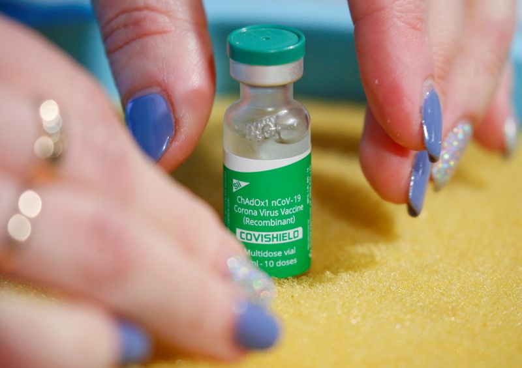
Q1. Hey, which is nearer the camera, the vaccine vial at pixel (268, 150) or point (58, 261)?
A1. point (58, 261)

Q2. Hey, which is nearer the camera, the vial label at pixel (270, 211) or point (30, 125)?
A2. point (30, 125)

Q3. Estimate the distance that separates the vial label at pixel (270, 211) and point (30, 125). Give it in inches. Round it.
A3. 3 inches

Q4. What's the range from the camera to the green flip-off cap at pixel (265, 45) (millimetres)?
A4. 218 millimetres

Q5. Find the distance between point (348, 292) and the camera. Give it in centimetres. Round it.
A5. 22 centimetres

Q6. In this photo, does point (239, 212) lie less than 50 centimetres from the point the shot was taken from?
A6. yes

